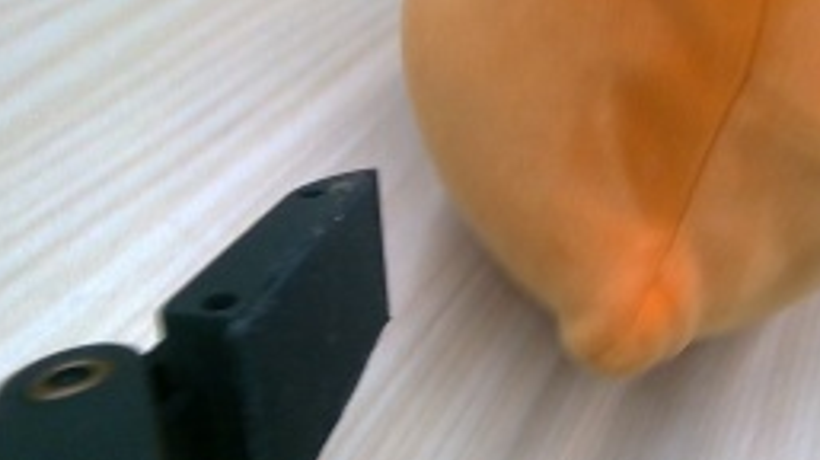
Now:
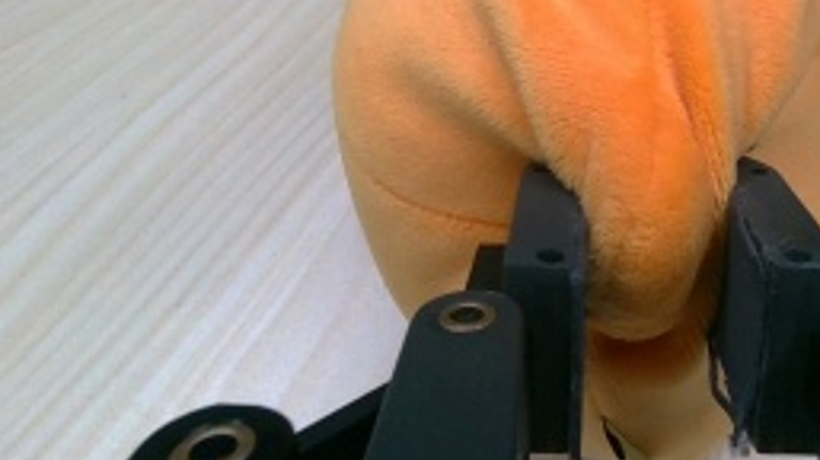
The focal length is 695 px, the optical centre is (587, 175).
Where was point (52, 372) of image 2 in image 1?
[70, 171]
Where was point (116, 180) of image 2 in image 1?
[157, 3]
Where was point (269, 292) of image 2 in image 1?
[331, 139]
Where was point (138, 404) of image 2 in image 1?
[174, 220]
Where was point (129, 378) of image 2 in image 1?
[164, 193]
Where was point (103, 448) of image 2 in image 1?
[129, 258]
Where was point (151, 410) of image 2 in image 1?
[191, 229]
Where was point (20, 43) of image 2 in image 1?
out of view
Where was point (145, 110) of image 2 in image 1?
out of view
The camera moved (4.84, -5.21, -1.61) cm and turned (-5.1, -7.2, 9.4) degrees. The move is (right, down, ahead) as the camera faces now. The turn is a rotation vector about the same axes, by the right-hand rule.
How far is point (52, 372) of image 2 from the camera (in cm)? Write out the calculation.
Same point in image 1: (70, 171)
Lens distortion: small
Corrected for the turn = (70, 171) rotated by (5.1, 7.2, -9.4) degrees = (195, 183)
Disparity in y = 183 − 372 = -189 px
Pixels from centre = 183 − 175 = 8 px
Depth = (focal length × move down − pixels from centre × move ahead) / disparity = (695 × (-5.21) − 8 × (-1.61)) / (-189) = (-3620.95 − (-12.88)) / (-189) = -3608.07 / (-189) = 19.1 cm
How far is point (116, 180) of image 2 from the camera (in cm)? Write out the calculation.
Same point in image 1: (157, 3)
Lens distortion: small
Corrected for the turn = (157, 3) rotated by (5.1, 7.2, -9.4) degrees = (236, 13)
Disparity in y = 13 − 180 = -167 px
Pixels from centre = 13 − 175 = -162 px
Depth = (focal length × move down − pixels from centre × move ahead) / disparity = (695 × (-5.21) − (-162) × (-1.61)) / (-167) = (-3620.95 − 260.82) / (-167) = -3881.77 / (-167) = 23.2 cm
